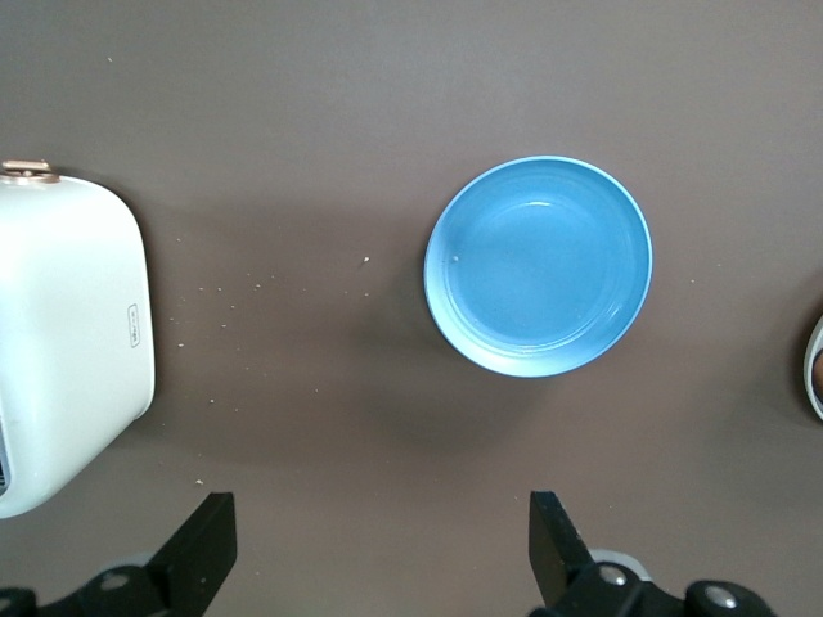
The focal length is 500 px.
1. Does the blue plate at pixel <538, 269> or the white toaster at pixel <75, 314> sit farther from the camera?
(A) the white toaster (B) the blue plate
B
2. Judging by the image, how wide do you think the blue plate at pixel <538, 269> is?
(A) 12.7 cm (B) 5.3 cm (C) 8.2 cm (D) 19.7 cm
D
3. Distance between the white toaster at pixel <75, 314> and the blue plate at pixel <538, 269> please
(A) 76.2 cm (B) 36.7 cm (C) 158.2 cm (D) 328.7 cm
B
